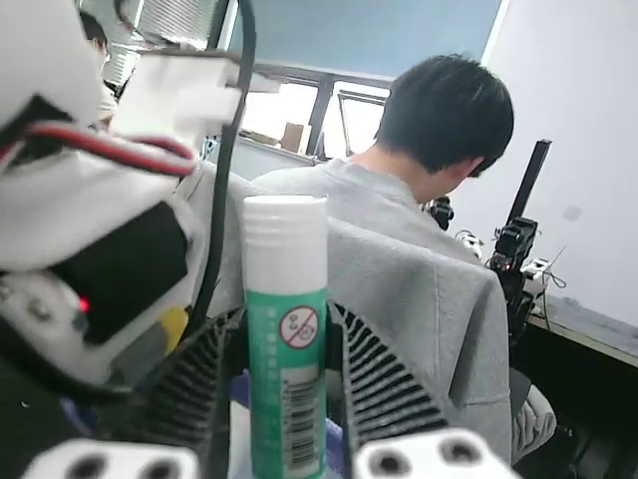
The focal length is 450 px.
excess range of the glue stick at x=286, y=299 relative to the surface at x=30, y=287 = 25 millimetres
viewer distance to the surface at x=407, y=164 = 604 millimetres
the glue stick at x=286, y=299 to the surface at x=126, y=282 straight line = 39 millimetres
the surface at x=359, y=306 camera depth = 475 millimetres
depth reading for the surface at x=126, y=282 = 109 millimetres
